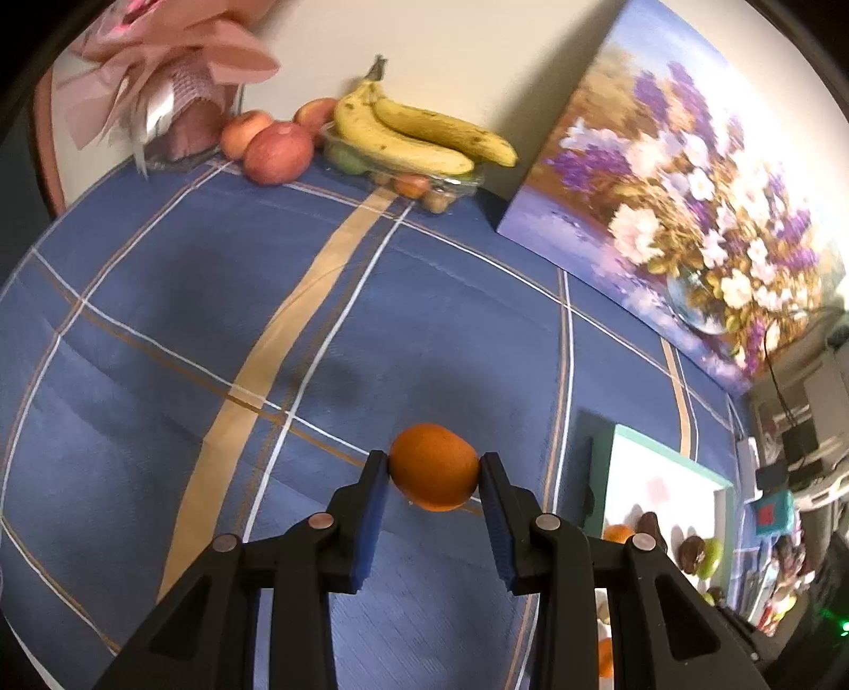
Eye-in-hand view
With x increasing toward the image's left edge, which of the floral painting or the small orange at (434,465) has the larger x? Return JSON.
Answer:
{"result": "the small orange"}
If the small orange at (434,465) gets picked up only if it is not farther from the camera than the floral painting, does the small orange at (434,465) get picked up? Return JSON.
Answer:
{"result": "yes"}
Compared with panning right, does panning the camera left carry more or less chance of the floral painting blocking the middle of the view? Return JSON.
Answer:
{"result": "less"}
If the only one of the floral painting and the small orange at (434,465) left unmoved is the one nearest the lens, is the floral painting left unmoved? Return JSON.
Answer:
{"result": "no"}
